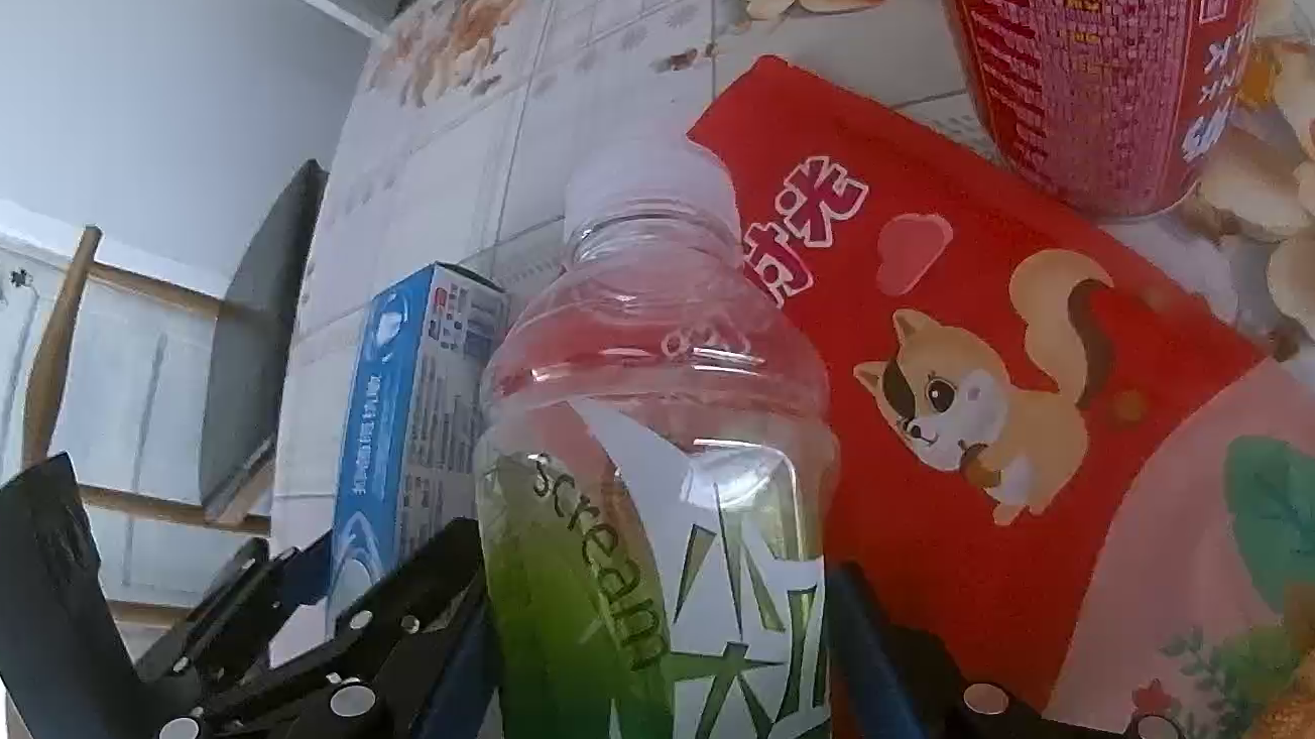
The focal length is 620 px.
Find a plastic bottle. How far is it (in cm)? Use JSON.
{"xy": [656, 448], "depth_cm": 9.4}
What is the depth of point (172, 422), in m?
1.144
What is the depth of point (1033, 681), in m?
0.101
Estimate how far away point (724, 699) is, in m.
0.087
